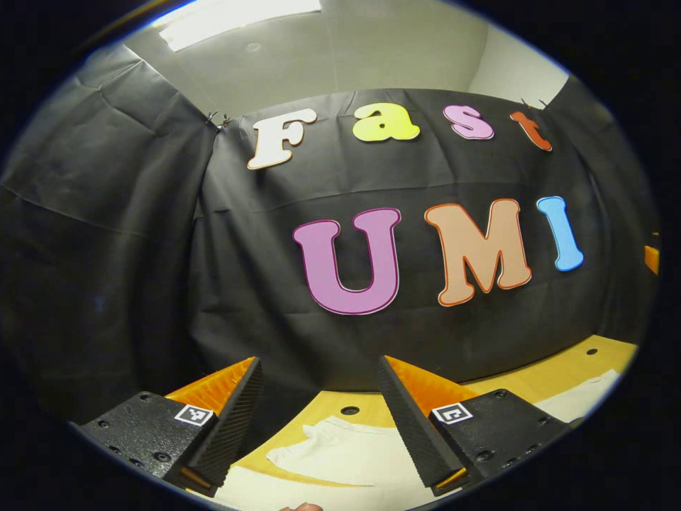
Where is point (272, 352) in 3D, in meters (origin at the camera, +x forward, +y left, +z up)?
(0.629, 0.207, -0.345)

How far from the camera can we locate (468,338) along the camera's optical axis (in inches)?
20.79

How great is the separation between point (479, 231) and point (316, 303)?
51.9cm

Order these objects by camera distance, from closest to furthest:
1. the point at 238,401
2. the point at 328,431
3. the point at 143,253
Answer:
the point at 238,401 → the point at 328,431 → the point at 143,253

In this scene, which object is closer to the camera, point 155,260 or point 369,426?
point 369,426

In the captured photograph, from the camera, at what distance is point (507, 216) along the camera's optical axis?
52.6 centimetres

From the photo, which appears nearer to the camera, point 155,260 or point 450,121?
point 155,260

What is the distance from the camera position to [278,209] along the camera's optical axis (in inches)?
26.13

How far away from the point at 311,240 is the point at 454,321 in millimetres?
479

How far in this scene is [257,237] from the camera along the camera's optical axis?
2.147 ft

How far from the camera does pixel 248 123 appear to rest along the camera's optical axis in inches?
28.76

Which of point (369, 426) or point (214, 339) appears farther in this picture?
point (214, 339)

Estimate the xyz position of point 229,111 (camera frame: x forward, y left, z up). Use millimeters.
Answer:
(806, 523, 821)

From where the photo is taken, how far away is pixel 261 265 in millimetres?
639

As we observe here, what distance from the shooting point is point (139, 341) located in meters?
0.400

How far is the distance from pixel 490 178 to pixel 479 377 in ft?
2.258

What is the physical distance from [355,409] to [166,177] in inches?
39.40

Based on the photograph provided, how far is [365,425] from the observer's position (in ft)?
1.323

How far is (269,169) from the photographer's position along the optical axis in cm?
68.4

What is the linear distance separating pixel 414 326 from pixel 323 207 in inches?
18.15

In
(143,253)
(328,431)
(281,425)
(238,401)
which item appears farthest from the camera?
(281,425)

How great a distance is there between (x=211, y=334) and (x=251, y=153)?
0.738 metres

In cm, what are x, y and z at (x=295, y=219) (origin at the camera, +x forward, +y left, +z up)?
(65.6, 13.2, 12.1)
